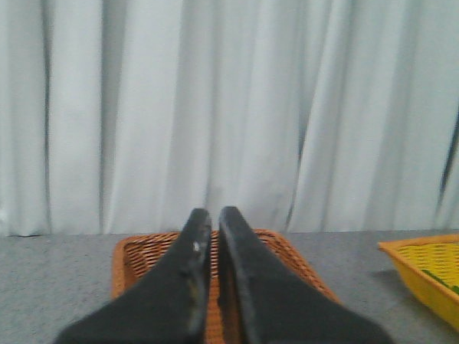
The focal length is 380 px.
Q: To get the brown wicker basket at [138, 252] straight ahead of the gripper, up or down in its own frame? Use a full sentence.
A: For pointing at the brown wicker basket at [138, 252], the required vertical shift in the gripper's frame is down.
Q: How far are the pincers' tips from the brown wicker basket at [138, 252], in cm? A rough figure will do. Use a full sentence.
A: The distance separating the brown wicker basket at [138, 252] from the fingertips is 42 cm.
